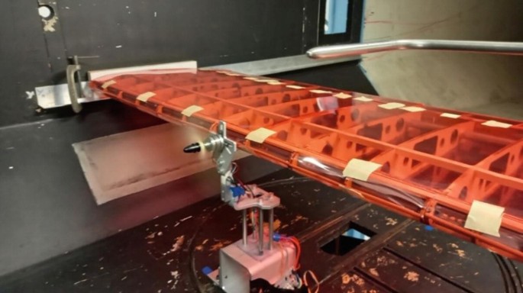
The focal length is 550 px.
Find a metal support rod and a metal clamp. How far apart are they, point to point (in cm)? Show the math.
Metal support rod: pixel (260, 233), depth ≈ 101.8 cm
Metal clamp: pixel (73, 85), depth ≈ 119.1 cm
Gap in the image plane ≈ 50.1 cm
Depth gap = 119.1 - 101.8 = 17.3 cm
Total distance = √(gap in the image plane² + depth gap²) = √(50.1² + 17.3²) = 53.0 cm
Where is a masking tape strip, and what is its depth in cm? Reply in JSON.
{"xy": [360, 169], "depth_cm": 73.9}
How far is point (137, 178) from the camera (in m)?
1.375
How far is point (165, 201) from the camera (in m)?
1.406
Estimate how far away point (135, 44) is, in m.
1.313
